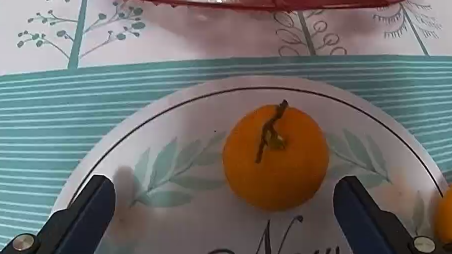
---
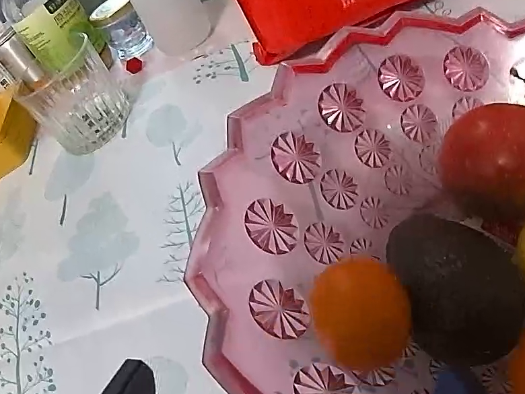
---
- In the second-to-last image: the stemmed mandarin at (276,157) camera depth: 4 inches
